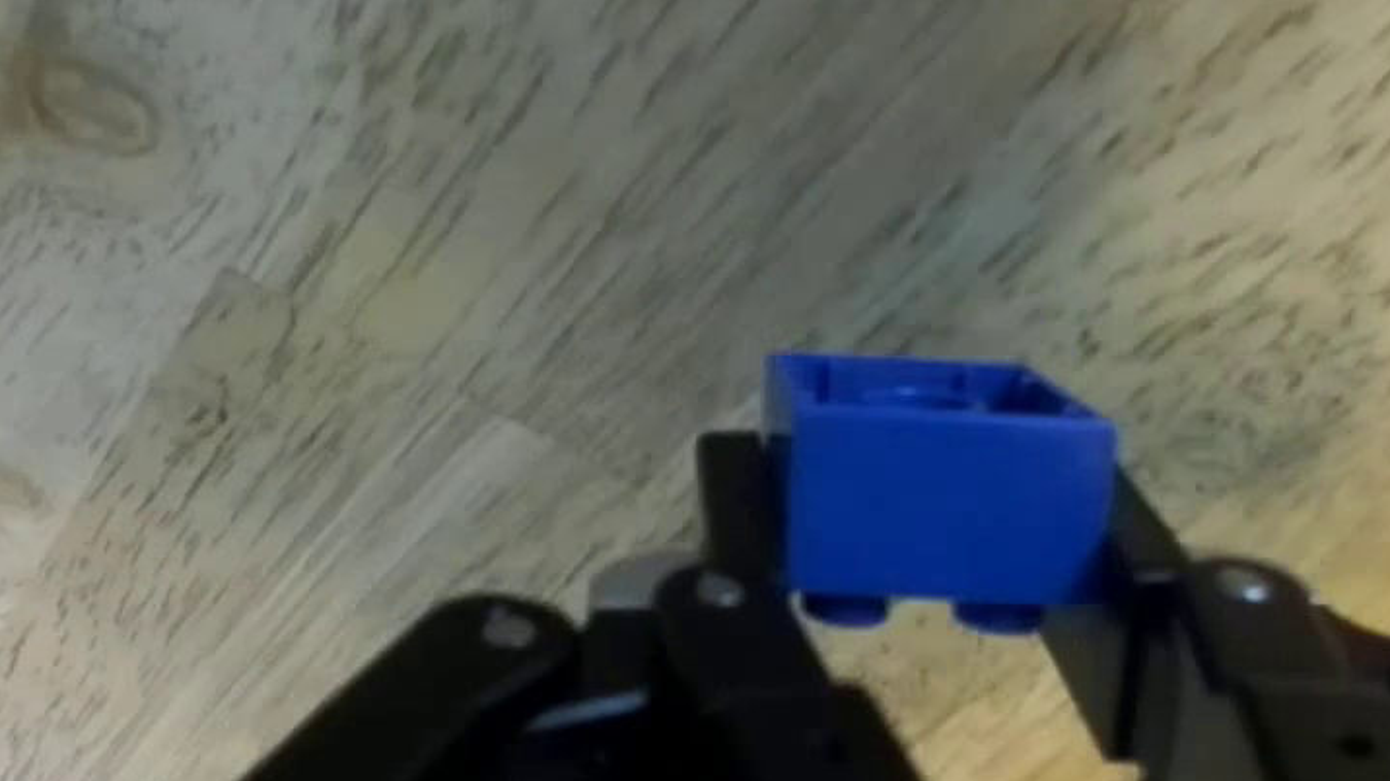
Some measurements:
The small bright blue block near (941, 459) is how far from the camera? 13.8 centimetres
i wonder if the small bright blue block near (941, 459) is wider than 8 centimetres no
